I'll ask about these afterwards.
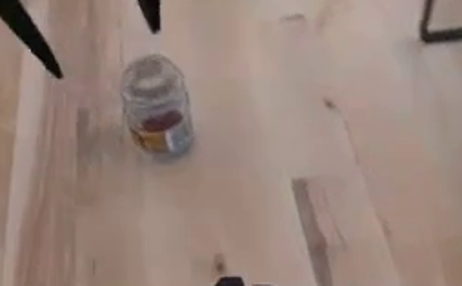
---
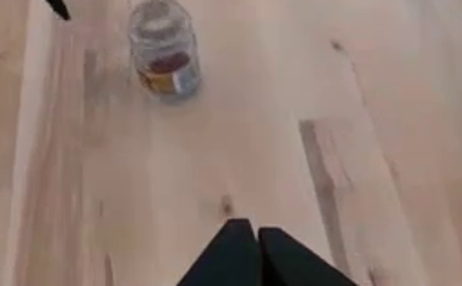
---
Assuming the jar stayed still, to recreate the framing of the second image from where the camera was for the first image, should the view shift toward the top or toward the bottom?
toward the bottom
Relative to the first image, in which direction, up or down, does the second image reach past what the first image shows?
down
